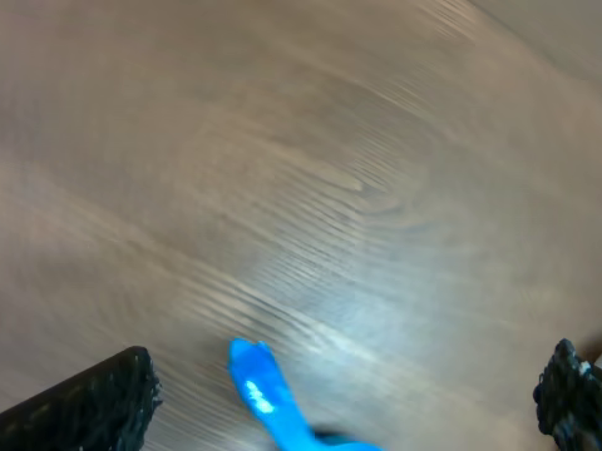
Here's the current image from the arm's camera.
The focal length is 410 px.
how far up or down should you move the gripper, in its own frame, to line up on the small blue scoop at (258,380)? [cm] down: 12.9 centimeters
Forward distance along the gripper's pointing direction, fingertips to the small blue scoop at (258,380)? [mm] around 118 millimeters
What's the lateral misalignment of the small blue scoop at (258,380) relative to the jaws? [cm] left: 6.1 centimeters
